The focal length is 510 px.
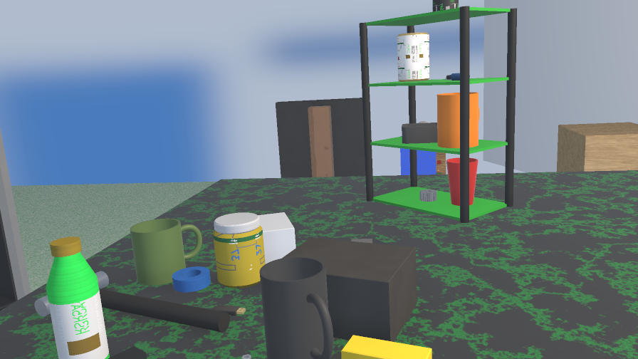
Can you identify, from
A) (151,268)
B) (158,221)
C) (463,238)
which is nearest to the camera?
(151,268)

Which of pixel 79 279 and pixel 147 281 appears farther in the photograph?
pixel 147 281

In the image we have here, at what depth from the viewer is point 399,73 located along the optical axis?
48.14 inches

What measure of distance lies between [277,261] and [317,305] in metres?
0.093

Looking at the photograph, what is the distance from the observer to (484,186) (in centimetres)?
133.8

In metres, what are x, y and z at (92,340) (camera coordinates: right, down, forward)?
(-0.250, 0.178, 0.568)

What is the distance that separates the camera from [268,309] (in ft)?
1.789

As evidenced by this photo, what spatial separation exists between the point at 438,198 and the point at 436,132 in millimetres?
167

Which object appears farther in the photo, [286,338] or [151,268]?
[151,268]

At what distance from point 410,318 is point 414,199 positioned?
1.929ft

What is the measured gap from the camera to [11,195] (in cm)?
219.7

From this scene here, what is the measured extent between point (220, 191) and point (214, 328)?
851 millimetres

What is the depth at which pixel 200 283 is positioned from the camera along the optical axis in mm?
794

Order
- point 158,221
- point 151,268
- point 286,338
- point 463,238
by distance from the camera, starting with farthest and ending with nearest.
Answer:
point 463,238
point 158,221
point 151,268
point 286,338

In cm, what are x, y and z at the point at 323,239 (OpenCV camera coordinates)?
(0.7, 8.7, 74.0)

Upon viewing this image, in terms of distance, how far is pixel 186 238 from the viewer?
1.052 meters

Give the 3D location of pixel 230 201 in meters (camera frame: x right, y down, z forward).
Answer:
(-0.232, 0.059, 1.341)

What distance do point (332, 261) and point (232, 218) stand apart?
21.9 cm

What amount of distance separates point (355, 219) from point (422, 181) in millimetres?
396

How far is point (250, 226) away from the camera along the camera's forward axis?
2.556 feet

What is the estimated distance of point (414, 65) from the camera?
46.90 inches

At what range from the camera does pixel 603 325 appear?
621mm

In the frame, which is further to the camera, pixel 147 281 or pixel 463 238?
pixel 463 238
